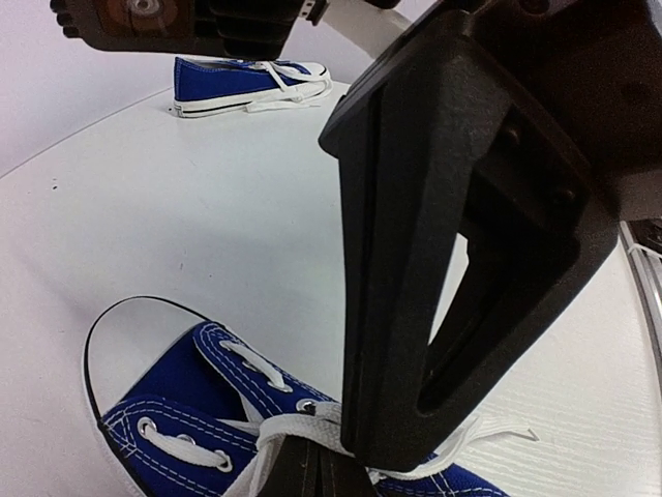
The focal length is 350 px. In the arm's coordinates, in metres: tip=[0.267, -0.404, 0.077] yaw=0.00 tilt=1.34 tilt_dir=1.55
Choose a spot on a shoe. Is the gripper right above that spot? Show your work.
Shoe: pixel (223, 85)
Going straight down, the gripper lands at: (323, 420)
Gap right in the picture ≈ -0.132 m
Gap up in the picture ≈ 0.425 m
Picture right, in the arm's axes = (cos(yaw), sin(yaw)) = (cos(0.00), sin(0.00)) = (1.000, 0.000)
Picture up, in the arm's axes = (-sin(yaw), cos(yaw)) = (0.000, 1.000)
Move = gap right × picture right + gap up × picture up = -0.132 × (1.000, 0.000) + 0.425 × (0.000, 1.000) = (-0.132, 0.425) m
Goal = tip + move = (0.267, -0.404) + (-0.132, 0.425) = (0.135, 0.021) m
Length of the move = √((-0.132)² + 0.425²) = 0.445 m
Lined up (within 0.02 m)? 0.445 ≥ 0.02, so no
